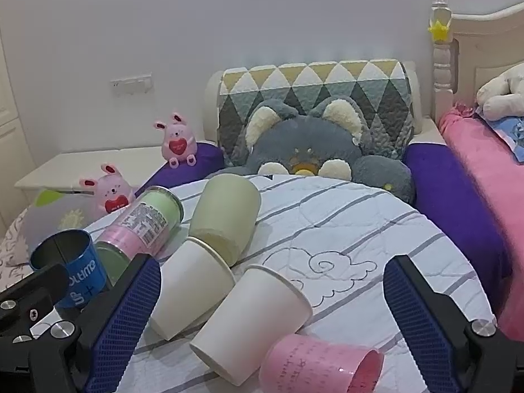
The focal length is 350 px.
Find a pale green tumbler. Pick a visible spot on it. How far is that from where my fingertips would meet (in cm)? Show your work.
Where the fingertips would meet: pixel (274, 264), depth ≈ 12.9 cm
Pale green tumbler: pixel (225, 216), depth ≈ 37.8 cm
Ahead = object depth − fingertip depth = 37.8 − 12.9 = 24.9 cm
Right of the fingertips ≈ -5.2 cm
Down from the fingertips ≈ 1.5 cm
Total distance = √(ahead² + right² + down²) = √(24.9² + (-5.2)² + 1.5²) = 25.5 cm
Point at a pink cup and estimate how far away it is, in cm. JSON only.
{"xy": [327, 381], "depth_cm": 18.1}
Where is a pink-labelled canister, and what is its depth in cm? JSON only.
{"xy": [153, 216], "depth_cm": 40.1}
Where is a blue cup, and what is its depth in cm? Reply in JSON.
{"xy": [75, 244], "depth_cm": 28.3}
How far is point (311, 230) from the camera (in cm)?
42.7
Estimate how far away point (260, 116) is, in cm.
107.4
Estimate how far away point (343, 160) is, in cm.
96.6
